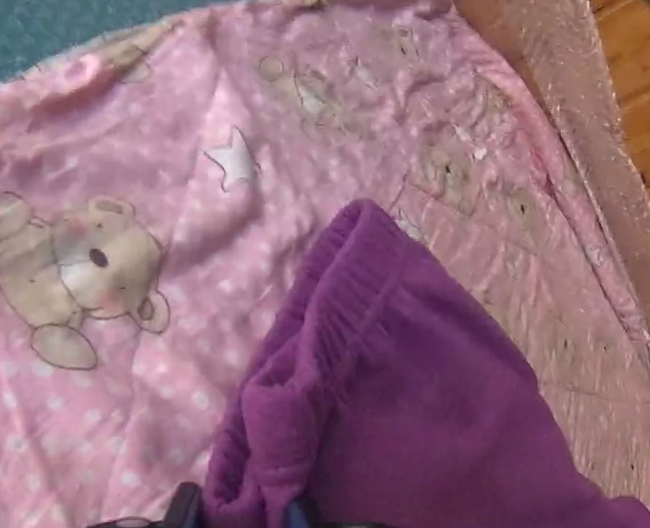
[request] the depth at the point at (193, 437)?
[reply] Around 16.3 centimeters.
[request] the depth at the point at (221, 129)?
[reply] Around 23.1 centimeters.
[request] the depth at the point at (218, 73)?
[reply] Around 24.3 centimeters.
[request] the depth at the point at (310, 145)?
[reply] Around 28.1 centimeters.
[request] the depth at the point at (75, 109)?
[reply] Around 18.6 centimeters.
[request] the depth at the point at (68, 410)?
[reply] Around 13.9 centimeters.
